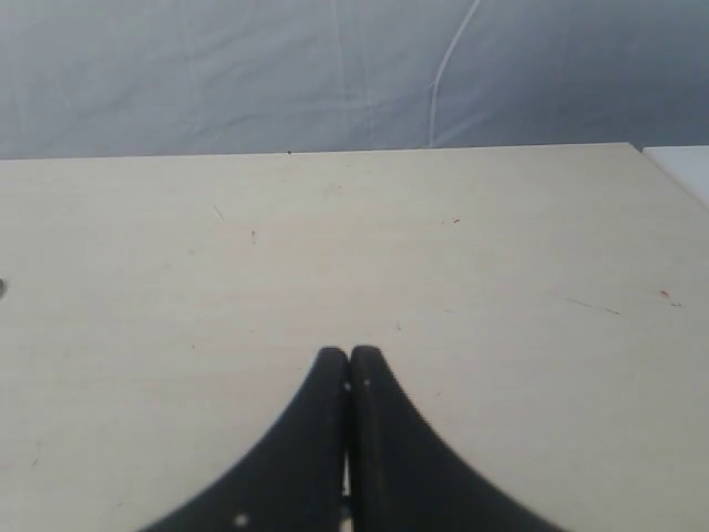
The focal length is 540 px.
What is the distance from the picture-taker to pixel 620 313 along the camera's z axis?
0.431m

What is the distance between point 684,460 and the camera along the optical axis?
1.060 ft

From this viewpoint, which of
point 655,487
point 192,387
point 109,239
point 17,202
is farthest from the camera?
point 17,202

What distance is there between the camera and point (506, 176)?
624 millimetres

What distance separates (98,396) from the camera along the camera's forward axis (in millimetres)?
365

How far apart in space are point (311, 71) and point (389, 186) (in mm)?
272

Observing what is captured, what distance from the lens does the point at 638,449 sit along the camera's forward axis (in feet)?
1.082

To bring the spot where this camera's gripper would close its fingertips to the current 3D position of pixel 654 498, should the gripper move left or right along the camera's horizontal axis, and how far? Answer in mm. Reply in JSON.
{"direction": "right", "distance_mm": 167}

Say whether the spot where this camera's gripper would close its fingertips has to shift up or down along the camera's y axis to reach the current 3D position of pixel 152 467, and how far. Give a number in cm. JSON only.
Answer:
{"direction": "down", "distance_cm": 9.8}

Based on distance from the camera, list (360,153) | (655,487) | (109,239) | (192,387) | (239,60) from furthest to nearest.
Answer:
1. (239,60)
2. (360,153)
3. (109,239)
4. (192,387)
5. (655,487)

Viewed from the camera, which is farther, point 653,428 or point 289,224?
point 289,224

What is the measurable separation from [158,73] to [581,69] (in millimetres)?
607

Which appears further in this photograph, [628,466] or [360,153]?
[360,153]

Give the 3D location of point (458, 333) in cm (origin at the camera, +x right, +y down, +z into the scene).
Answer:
(7.9, 6.7, 41.2)

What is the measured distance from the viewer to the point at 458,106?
32.29 inches

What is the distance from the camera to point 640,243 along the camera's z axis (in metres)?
0.511

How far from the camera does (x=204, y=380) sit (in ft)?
1.227

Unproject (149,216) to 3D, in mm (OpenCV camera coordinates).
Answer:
(-206, -28, 554)

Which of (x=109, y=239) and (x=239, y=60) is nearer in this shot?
(x=109, y=239)

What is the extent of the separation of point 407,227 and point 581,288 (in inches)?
6.53

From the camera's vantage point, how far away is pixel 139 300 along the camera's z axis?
44.5cm

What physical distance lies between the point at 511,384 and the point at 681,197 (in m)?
0.350

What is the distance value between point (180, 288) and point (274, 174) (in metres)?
0.216

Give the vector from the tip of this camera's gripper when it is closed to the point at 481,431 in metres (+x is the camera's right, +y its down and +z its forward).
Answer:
(0.080, 0.084, 0.220)

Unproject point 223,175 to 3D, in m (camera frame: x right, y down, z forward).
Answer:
(-0.149, -0.079, 0.629)

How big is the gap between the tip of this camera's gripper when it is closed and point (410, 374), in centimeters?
26.8

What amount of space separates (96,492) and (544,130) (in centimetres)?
76.1
